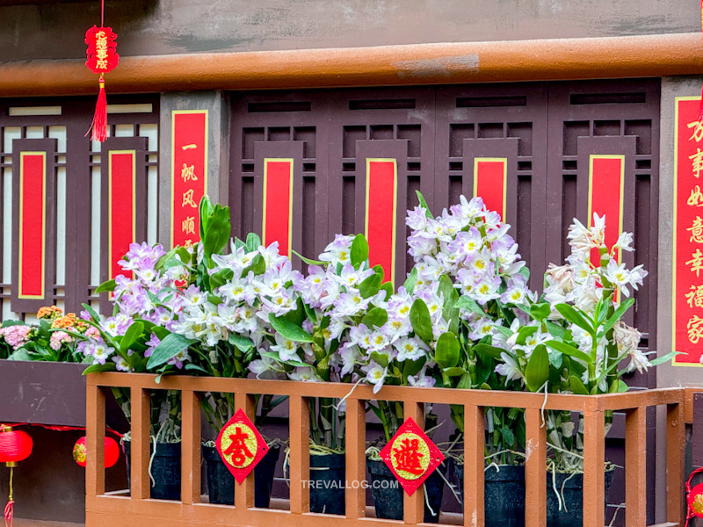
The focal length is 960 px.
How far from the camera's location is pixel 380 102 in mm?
3934

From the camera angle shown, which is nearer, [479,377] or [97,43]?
[479,377]

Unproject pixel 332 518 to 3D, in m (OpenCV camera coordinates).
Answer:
(-0.06, 0.76, 2.84)

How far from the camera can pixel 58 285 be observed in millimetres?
4305

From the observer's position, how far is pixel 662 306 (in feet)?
11.5

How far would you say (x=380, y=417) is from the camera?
289cm

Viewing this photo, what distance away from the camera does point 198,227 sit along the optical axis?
13.3 feet

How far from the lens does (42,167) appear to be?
14.2 feet

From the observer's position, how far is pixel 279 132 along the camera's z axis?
13.3 feet

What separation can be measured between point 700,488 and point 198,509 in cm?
163

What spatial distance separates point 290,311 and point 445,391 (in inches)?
21.0

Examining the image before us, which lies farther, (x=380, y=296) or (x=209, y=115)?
(x=209, y=115)

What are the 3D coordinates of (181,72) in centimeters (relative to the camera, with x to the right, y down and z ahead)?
(-71, -80, 401)

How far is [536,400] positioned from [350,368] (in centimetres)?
56

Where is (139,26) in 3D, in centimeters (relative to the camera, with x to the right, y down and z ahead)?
(-92, -103, 416)

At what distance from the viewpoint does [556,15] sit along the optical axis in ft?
12.1

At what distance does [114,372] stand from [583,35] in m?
2.13

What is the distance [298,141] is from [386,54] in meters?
0.52

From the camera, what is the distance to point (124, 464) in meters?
4.14

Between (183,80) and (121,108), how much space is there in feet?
1.28
